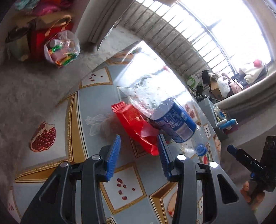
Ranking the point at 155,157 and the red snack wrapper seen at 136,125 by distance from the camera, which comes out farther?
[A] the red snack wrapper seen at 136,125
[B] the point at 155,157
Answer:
B
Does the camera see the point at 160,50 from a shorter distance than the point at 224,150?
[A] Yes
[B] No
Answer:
B
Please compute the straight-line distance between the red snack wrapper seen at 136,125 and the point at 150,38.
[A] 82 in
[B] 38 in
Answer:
A
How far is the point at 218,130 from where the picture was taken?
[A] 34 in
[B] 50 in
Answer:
A
